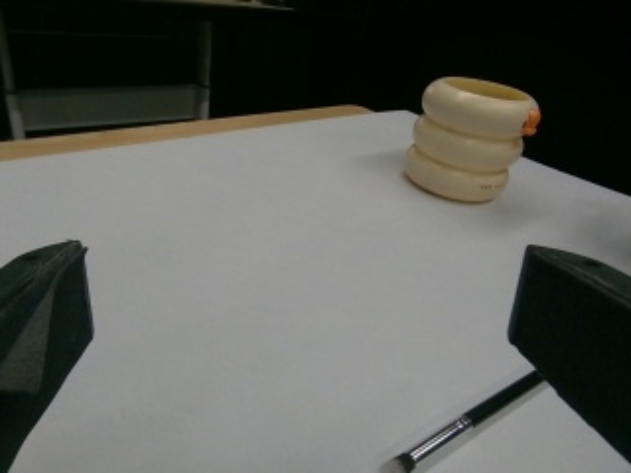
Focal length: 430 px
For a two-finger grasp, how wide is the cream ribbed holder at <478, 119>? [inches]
Around 3.8 inches
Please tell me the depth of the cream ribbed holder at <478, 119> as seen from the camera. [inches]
Around 14.5 inches
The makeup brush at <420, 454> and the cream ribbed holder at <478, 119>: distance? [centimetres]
Around 29.3 centimetres
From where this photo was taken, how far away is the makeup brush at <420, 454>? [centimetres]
Around 19.1 centimetres
